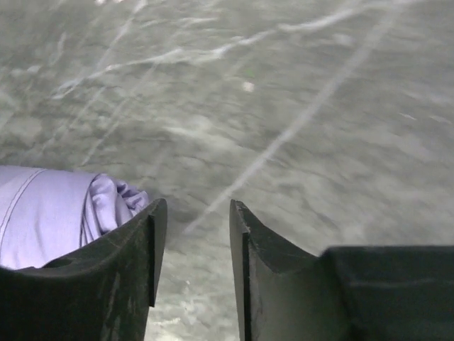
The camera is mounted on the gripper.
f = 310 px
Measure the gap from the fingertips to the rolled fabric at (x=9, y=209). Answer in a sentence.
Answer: The fingertips are 9.3 centimeters from the rolled fabric at (x=9, y=209).
